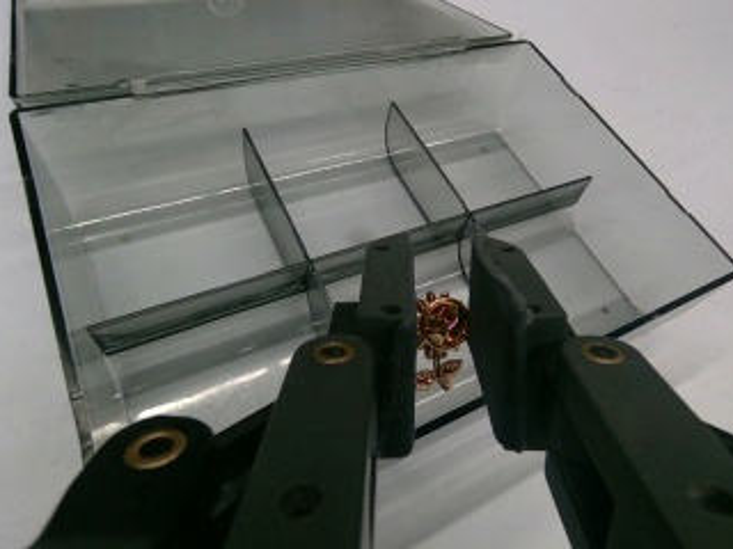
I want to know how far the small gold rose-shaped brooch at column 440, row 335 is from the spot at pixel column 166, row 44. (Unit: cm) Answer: Approximately 19.0 cm.
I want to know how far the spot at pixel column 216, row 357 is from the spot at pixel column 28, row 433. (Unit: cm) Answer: Approximately 5.0 cm.
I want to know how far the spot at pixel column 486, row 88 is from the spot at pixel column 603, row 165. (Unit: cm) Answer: Approximately 6.0 cm.
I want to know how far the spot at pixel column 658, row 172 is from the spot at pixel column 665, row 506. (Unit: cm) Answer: Approximately 23.8 cm.
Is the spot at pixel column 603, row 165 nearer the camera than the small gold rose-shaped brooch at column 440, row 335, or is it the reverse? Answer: The small gold rose-shaped brooch at column 440, row 335 sits closer.
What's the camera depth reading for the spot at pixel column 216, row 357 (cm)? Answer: Close to 15.4 cm.
